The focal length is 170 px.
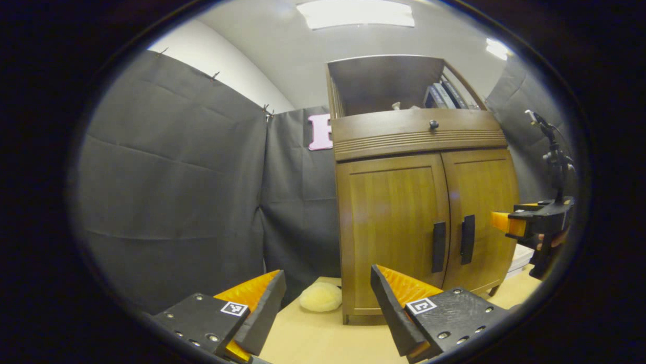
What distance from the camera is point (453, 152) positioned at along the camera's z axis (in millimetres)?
416

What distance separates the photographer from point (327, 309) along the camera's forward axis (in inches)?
19.32

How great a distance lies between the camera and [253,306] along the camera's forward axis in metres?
0.076

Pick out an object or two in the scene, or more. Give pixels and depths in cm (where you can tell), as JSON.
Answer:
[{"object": "light wooden floor", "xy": [315, 343]}, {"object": "pale fluffy ball", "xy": [319, 297], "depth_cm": 53.0}, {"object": "shoe cabinet", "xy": [425, 204]}]

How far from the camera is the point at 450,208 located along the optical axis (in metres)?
0.390

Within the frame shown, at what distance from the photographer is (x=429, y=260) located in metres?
0.385

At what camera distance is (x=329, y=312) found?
49.8cm
